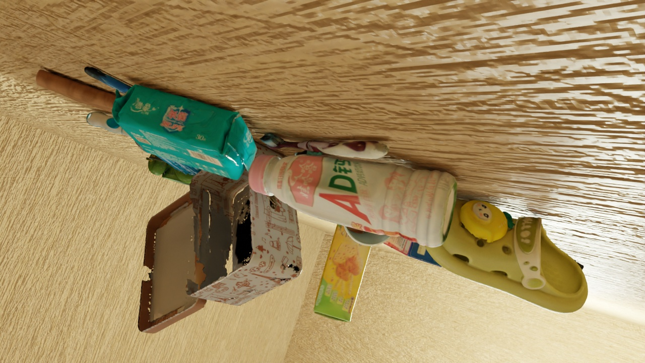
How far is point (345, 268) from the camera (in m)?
0.84
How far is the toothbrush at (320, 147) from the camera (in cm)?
43.6
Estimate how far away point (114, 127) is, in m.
0.69
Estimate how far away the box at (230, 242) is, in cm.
60.9
